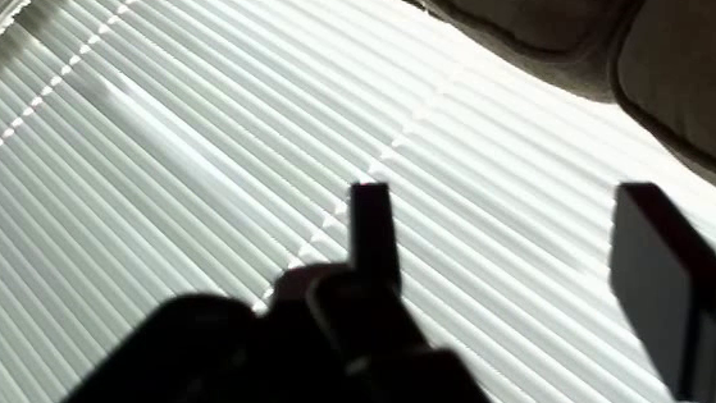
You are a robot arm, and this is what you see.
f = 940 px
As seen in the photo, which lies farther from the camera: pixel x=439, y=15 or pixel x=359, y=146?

pixel x=359, y=146

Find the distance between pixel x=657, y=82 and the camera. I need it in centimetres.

55.6 cm

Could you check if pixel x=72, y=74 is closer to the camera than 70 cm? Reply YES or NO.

NO

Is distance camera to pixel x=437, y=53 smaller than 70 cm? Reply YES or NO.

NO

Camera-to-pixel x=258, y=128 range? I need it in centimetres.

111.9 cm

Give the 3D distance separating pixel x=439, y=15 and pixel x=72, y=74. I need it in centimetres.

76.2 cm

